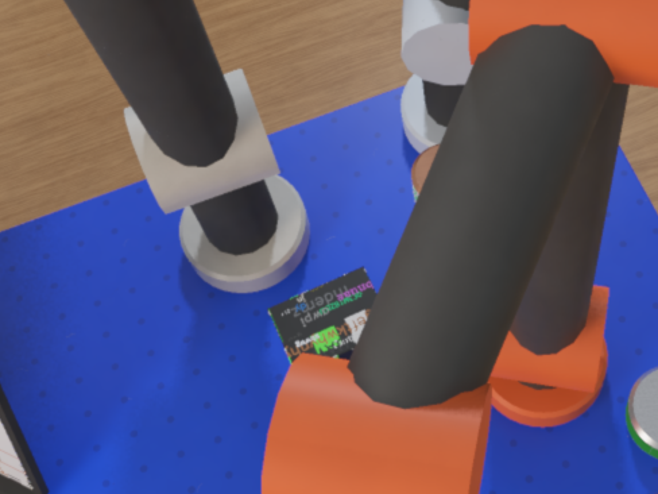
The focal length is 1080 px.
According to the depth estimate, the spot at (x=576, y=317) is 850 mm from the camera.
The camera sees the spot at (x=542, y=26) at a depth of 530 mm.
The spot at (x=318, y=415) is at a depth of 533 mm.
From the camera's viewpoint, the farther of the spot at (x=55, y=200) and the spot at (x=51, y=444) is the spot at (x=55, y=200).
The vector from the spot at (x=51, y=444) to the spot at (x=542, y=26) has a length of 715 mm.
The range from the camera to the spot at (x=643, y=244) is 1067 mm.
